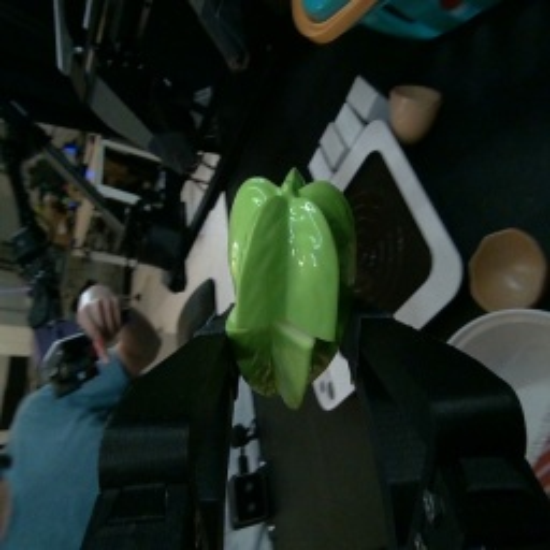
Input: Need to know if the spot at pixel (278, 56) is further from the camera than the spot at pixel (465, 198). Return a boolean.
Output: true
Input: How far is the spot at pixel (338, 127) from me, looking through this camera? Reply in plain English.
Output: About 344 mm.
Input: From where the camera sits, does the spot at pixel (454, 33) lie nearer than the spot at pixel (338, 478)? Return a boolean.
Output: true
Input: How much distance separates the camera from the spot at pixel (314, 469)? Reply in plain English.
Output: Somewhere near 358 mm.
